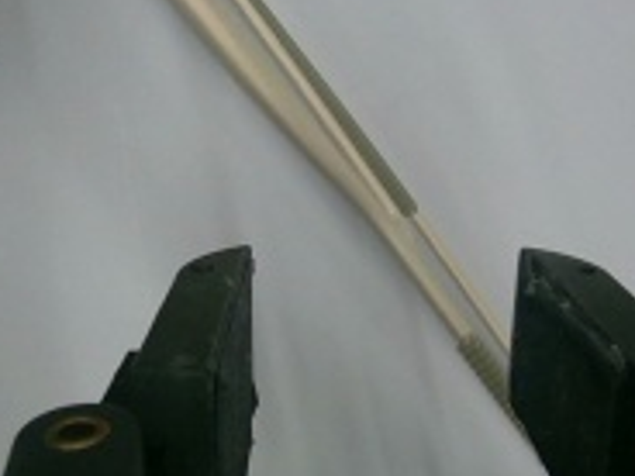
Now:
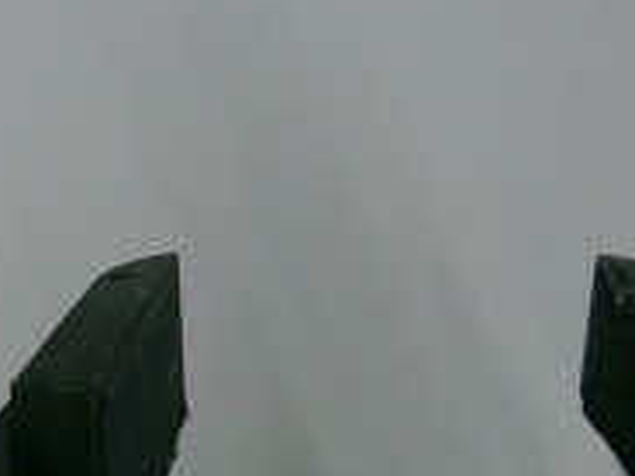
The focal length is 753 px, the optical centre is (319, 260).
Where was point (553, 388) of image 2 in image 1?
out of view
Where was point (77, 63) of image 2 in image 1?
[241, 126]
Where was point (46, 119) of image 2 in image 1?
[209, 170]
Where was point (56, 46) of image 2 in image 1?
[227, 108]
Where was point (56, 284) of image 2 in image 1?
hidden
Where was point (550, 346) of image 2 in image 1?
hidden
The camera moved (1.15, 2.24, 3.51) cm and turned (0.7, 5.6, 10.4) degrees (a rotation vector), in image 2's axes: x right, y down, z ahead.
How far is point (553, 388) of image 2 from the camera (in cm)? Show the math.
Same point in image 1: out of view, so can't triangulate
Depth ~ 23.4 cm
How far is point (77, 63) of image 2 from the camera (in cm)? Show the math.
Same point in image 1: (241, 126)
Lens distortion: small
With the camera's turn undone = (241, 126) rotated by (-0.7, -5.6, -10.4) degrees = (144, 157)
Disparity in y = 157 - 63 = 94 px
Pixels from centre = 157 - 260 = -103 px
Depth = (focal length * move down - pixels from centre * move ahead) / disparity = (753 * 2.24 - (-103) * 3.51) / 94 = (1686.72 - (-361.53)) / 94 = 2048.25 / 94 = 21.8 cm
